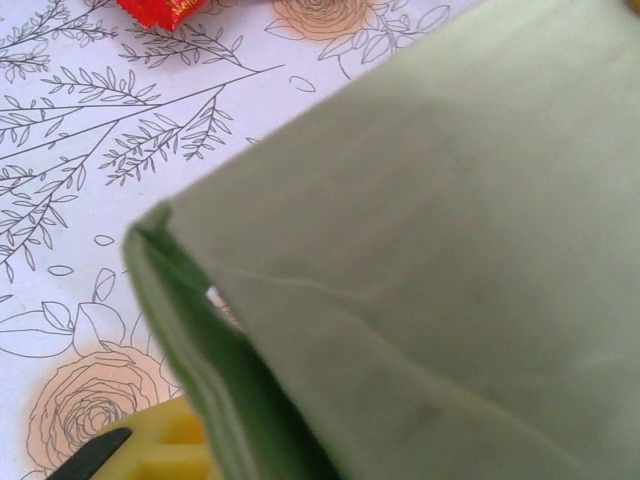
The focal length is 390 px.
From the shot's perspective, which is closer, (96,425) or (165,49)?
(96,425)

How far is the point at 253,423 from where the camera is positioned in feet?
0.24

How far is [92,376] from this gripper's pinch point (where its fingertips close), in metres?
0.07

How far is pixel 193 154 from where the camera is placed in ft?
0.45

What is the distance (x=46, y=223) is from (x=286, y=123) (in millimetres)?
87

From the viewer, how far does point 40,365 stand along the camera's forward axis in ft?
0.38

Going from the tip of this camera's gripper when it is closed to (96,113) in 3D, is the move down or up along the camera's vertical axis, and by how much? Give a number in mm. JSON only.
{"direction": "up", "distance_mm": 80}

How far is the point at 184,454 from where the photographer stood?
5.9 centimetres

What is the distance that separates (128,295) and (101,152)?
0.171 ft

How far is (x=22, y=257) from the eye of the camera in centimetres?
12.3

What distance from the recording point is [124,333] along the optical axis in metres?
0.12

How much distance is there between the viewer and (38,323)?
0.387 ft

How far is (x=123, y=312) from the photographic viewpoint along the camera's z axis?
0.397ft

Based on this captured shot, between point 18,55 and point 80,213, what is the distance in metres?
0.07

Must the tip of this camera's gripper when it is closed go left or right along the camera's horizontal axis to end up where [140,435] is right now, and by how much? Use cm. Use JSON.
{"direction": "left", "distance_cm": 3.1}

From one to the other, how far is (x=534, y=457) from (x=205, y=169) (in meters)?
0.12

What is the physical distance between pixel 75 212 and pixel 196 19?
0.09 m

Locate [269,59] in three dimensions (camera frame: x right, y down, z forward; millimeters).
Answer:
(-21, -71, 151)

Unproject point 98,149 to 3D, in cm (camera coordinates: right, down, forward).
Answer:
(-7.9, -3.2, 13.5)

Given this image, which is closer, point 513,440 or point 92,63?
point 513,440

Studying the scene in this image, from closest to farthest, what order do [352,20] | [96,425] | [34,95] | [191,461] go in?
[191,461] → [96,425] → [34,95] → [352,20]

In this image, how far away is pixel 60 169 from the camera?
5.19 inches

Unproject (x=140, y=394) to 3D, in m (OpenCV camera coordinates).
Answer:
(-0.055, 0.046, 0.115)

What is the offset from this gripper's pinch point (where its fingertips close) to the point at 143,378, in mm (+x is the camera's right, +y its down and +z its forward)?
(-56, 7, 23)

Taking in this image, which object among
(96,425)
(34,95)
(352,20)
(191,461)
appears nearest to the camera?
(191,461)

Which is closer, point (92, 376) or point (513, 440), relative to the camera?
point (513, 440)
